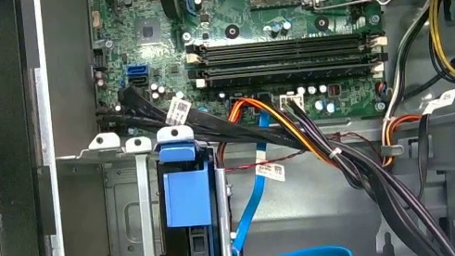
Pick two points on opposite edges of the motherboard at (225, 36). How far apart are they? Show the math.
True size: about 24.1 cm
Endpoints: (92, 36), (383, 36)
Size in the image = 383 - 92 = 291 px
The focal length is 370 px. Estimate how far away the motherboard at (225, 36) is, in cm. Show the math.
Depth = focal length * true size / size in the image = 370 * 24.1 / 291 = 30.6 cm
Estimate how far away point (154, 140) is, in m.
0.33
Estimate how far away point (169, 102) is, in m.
0.31
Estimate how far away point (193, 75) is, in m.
0.30
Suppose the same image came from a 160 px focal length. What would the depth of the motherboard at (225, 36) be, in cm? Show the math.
Depth = focal length * true size / size in the image = 160 * 24.1 / 291 = 13.3 cm
